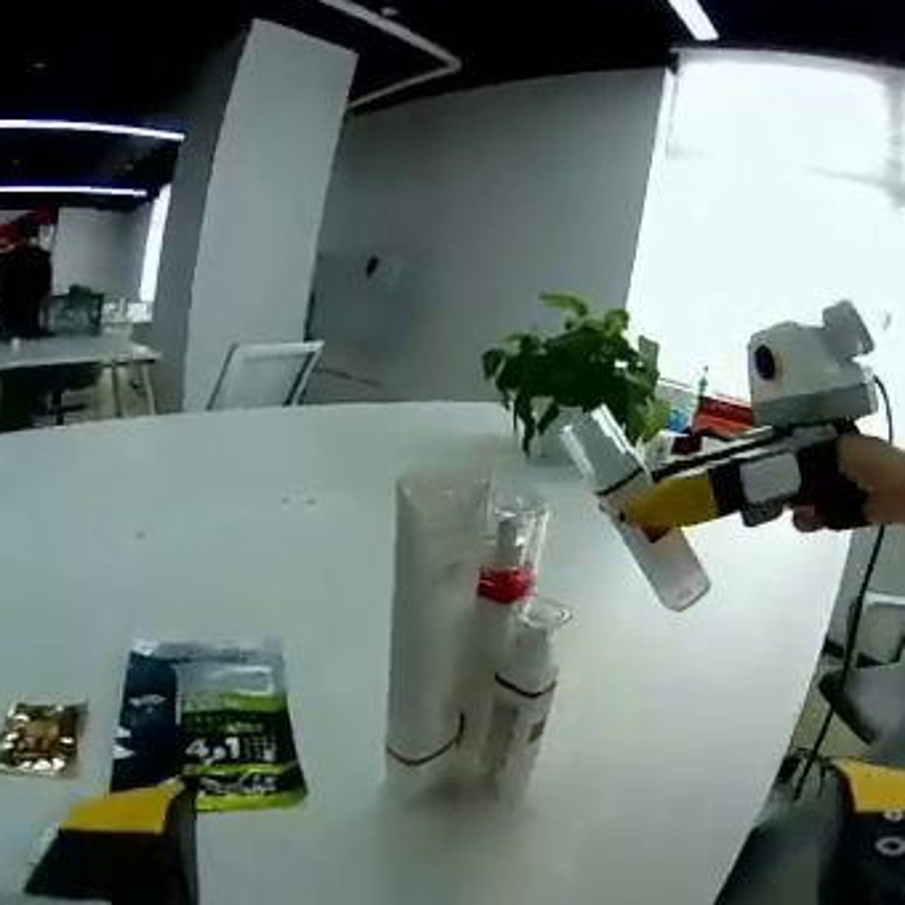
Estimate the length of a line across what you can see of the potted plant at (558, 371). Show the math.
True span ≈ 35.2 cm
Edges: (489, 378), (656, 362)
Apparent span = √((656 − 489)² + (378 − 362)²) = 168 px
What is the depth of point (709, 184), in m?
2.17
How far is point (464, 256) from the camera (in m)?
2.94
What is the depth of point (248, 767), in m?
0.28
